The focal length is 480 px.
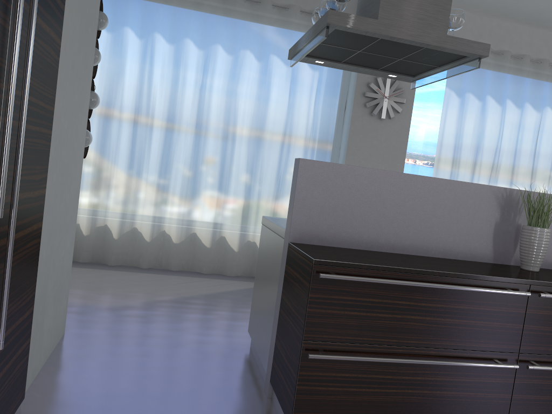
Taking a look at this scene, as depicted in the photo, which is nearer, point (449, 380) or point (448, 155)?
point (449, 380)

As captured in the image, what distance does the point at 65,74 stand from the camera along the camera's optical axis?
92.2 inches

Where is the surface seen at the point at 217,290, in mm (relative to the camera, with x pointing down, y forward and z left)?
(828, 4752, 581)

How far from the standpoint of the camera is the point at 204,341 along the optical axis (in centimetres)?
330

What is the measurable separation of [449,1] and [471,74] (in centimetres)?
358

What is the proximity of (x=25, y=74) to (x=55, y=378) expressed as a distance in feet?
5.58

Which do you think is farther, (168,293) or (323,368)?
(168,293)

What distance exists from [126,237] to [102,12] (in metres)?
2.30

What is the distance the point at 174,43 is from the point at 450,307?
410cm

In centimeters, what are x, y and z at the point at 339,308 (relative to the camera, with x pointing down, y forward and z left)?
(45, 211, -28)

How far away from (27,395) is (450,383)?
2009 mm

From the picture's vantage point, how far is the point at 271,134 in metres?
5.45

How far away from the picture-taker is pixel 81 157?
2975 millimetres

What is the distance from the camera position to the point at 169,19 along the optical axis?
508 cm

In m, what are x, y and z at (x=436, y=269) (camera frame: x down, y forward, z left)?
(0.29, 2.25, -0.75)

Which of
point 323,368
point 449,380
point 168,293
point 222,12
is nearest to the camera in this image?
point 323,368

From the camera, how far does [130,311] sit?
373 cm

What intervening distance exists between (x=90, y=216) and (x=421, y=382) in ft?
13.0

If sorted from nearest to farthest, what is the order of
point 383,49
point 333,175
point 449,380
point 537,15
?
1. point 449,380
2. point 333,175
3. point 383,49
4. point 537,15

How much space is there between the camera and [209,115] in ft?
17.4

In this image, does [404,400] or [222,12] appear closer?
[404,400]

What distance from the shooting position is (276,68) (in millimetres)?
5404

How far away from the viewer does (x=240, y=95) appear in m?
5.36
